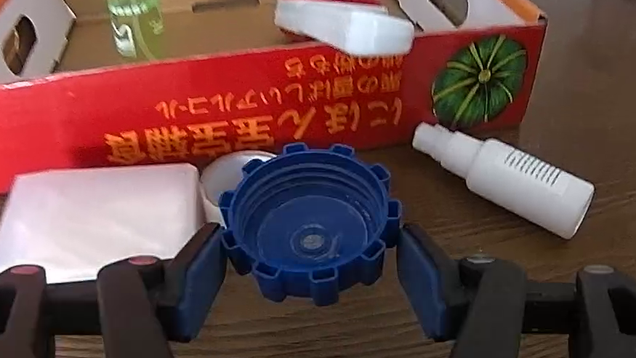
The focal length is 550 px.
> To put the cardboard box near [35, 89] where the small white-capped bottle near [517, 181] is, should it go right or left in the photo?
right
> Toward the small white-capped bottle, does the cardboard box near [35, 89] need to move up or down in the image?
down
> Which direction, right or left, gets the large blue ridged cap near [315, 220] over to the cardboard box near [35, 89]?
left
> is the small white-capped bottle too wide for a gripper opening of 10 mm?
yes
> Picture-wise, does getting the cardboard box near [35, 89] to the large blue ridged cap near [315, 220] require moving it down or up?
down
